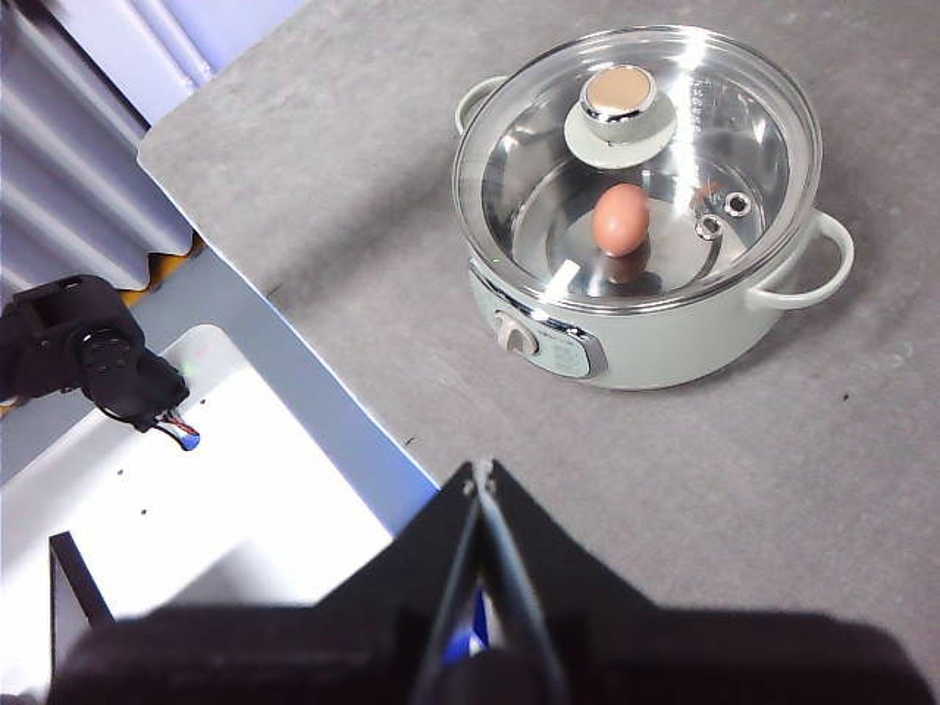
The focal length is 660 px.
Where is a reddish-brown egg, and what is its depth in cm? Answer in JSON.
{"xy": [622, 219], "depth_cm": 47.7}
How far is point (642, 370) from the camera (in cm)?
45.2
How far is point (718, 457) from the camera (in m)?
0.477
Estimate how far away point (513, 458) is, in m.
0.512
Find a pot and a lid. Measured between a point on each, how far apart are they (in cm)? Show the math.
Pot: at (655, 301), depth ≈ 39.2 cm
Lid: at (630, 138), depth ≈ 40.5 cm
Gap across the image ≈ 10.1 cm
Depth gap = 40.5 - 39.2 = 1.3 cm
Straight-line distance = √(gap across the image² + depth gap²) = √(10.1² + 1.3²) = 10.2 cm
